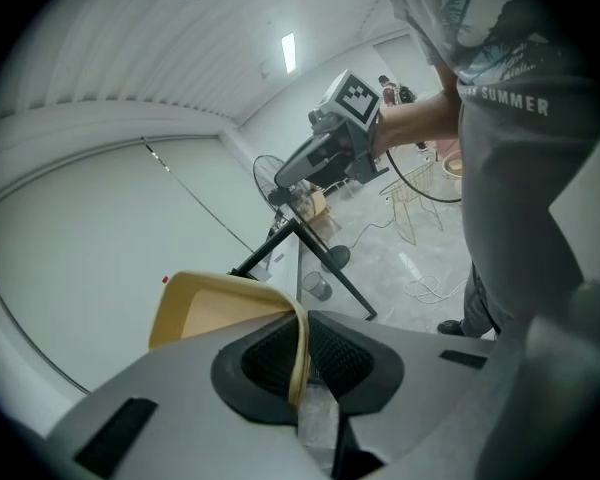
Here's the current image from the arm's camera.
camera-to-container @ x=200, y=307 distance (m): 0.154
